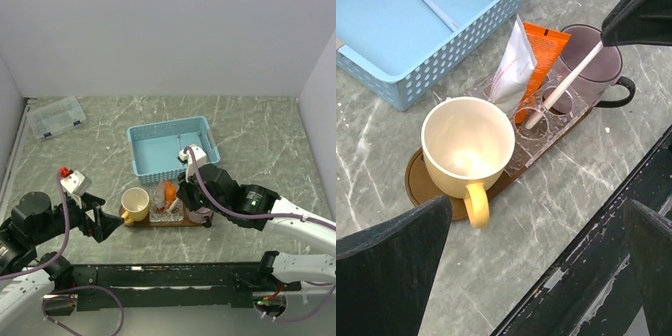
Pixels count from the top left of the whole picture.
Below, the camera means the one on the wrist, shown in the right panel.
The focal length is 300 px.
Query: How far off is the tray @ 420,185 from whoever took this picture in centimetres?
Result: 33.6
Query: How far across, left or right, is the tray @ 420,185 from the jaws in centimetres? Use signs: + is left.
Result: +13.8
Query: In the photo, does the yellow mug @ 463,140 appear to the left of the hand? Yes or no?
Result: Yes
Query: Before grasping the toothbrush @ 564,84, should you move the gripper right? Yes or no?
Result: Yes
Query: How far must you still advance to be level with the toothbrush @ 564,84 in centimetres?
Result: 18.5
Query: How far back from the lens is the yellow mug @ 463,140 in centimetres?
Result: 33.4
